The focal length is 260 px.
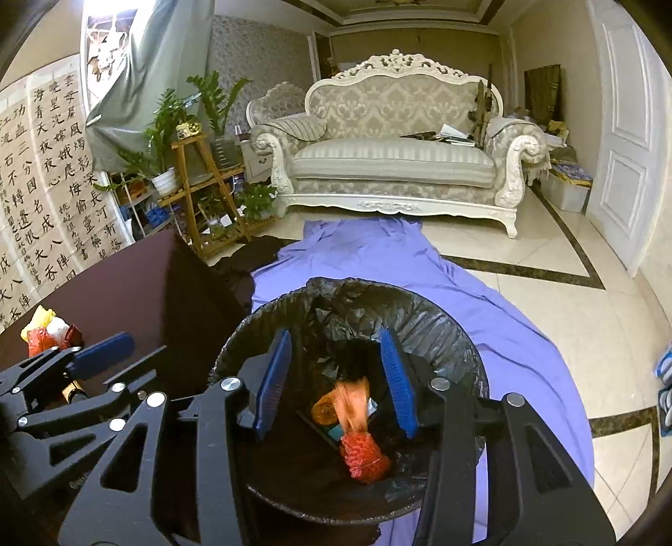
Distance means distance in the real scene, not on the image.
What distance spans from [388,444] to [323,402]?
113 mm

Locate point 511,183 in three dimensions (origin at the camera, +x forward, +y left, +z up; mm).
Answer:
(1108, -943, 481)

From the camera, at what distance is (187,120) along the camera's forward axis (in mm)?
1073

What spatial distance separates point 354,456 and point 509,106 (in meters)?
4.97

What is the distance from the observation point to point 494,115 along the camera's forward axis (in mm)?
1300

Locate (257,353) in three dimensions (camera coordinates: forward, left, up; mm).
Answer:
(284, 94, -96)

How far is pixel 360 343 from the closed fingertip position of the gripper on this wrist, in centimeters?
18.9

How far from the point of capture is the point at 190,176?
3.981 ft

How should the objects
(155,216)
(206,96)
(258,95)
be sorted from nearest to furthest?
(206,96)
(155,216)
(258,95)

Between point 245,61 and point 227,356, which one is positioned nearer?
point 227,356

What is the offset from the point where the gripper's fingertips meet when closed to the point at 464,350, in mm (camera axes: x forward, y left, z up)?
(92, -122, -39)

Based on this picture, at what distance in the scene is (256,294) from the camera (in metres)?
1.17

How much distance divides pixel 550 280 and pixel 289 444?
133.9cm

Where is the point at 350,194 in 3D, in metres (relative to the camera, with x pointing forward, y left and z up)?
(1.530, -0.078, 0.472)

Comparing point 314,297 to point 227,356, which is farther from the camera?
point 314,297

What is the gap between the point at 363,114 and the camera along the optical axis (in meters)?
1.72

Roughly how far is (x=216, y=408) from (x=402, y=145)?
4.987 ft

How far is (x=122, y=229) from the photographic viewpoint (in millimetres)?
984

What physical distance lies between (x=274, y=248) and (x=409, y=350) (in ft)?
4.24

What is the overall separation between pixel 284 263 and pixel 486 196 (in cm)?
117.7

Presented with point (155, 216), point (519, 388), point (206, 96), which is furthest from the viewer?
point (155, 216)

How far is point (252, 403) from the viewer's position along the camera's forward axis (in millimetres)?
68

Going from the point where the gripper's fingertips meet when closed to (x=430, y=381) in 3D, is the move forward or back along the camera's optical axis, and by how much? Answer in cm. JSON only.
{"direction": "back", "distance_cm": 5.2}

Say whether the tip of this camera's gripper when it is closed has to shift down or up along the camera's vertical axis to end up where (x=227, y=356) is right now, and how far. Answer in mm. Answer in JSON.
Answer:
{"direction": "down", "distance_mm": 53}

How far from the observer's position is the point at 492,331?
0.81 meters

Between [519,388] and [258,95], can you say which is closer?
[519,388]

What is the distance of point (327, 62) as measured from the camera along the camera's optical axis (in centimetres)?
378.0
